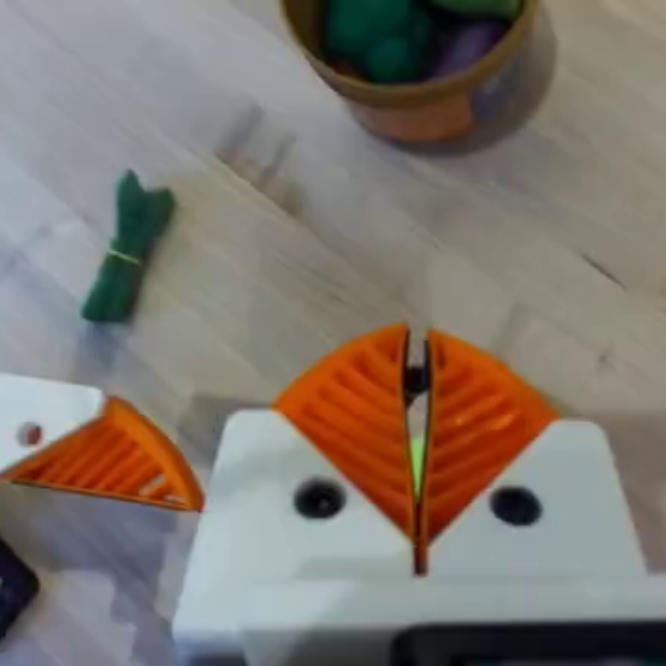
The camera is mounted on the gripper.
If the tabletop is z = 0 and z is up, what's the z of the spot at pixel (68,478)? It's 0.166 metres up.
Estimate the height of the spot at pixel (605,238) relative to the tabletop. It's 0.000 metres up.
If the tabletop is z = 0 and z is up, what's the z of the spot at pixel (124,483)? It's 0.163 metres up.
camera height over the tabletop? It's 0.417 metres up.
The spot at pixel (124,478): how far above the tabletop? Its height is 0.163 metres.
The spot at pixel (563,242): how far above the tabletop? It's 0.000 metres up.
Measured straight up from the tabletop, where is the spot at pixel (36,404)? It's 0.171 metres up.
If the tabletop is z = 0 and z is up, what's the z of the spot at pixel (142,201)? Its height is 0.019 metres.
